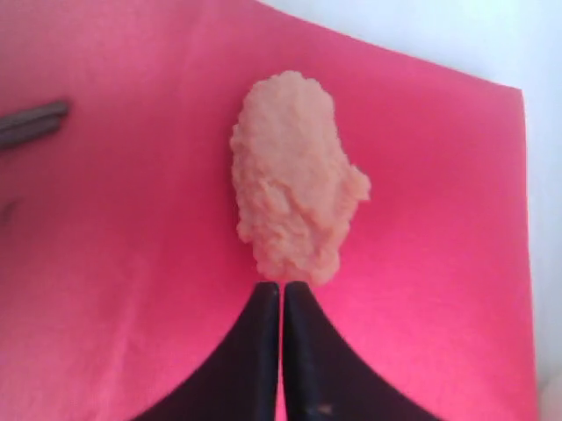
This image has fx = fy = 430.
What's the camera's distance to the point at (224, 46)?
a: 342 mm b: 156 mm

b: 156 mm

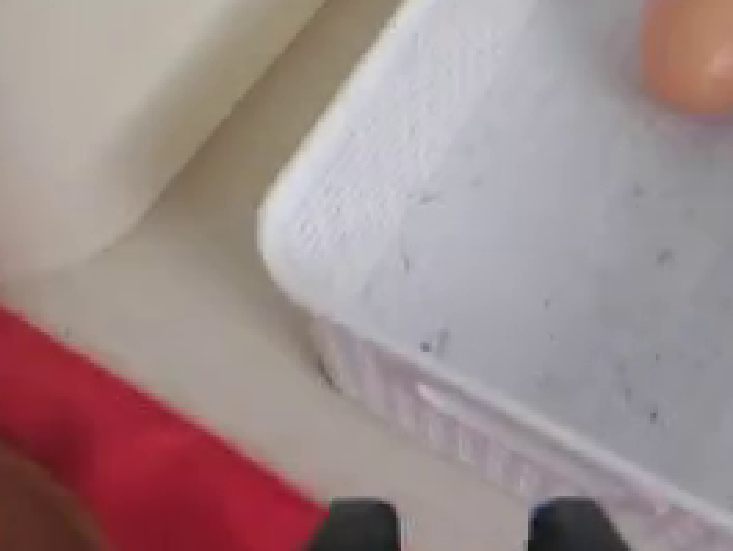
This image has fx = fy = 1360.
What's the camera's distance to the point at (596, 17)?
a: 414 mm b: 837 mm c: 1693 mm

a: 414 mm

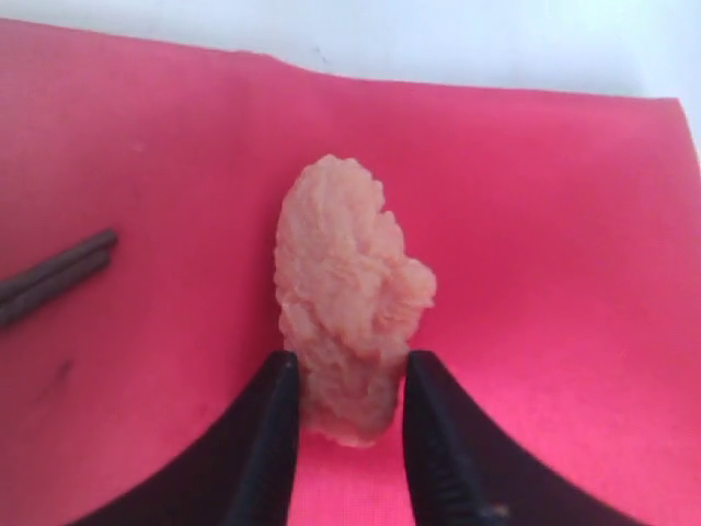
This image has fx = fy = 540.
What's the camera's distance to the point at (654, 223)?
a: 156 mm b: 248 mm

a: 156 mm

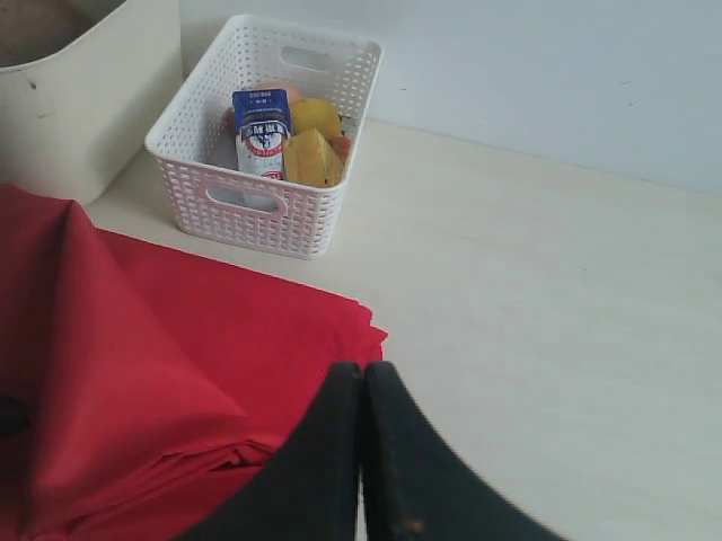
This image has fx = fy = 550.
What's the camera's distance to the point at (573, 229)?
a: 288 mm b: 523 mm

b: 523 mm

